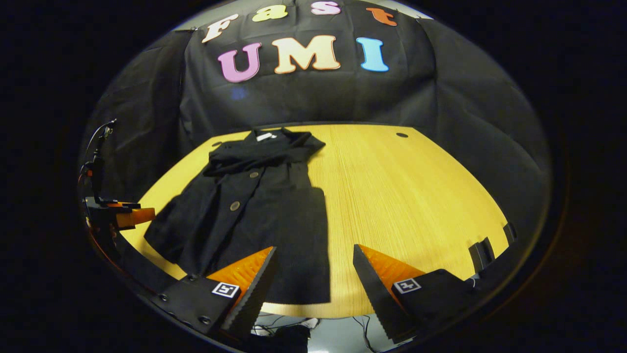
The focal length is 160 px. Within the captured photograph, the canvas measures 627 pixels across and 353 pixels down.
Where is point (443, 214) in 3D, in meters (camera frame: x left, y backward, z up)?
(-0.229, -0.208, -0.067)

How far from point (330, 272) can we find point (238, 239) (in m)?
0.140

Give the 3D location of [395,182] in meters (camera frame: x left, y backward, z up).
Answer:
(-0.166, -0.298, -0.010)

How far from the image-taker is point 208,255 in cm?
16.4

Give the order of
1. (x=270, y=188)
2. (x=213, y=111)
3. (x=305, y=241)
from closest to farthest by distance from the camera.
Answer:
(x=305, y=241), (x=270, y=188), (x=213, y=111)

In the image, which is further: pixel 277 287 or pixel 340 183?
pixel 340 183

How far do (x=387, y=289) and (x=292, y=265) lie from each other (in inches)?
5.25

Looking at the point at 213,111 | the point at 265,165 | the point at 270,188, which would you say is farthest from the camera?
the point at 213,111

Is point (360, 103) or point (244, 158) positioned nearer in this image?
point (244, 158)

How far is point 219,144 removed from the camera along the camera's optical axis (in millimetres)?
603

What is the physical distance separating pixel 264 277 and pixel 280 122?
3.093ft

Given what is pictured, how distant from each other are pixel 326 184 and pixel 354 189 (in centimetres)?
5.5

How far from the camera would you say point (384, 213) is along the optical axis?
23.2cm

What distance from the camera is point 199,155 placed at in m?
0.531

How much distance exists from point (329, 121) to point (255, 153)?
24.36 inches

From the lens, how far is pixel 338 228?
0.215 meters

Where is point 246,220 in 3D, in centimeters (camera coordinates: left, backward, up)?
(10.5, -23.1, -7.8)

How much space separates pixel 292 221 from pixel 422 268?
203 mm

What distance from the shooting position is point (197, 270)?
0.453 feet

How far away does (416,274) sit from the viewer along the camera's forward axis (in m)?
0.072

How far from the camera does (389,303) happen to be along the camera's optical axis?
0.052m

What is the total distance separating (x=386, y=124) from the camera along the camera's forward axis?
88.3cm

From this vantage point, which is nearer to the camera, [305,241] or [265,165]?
[305,241]
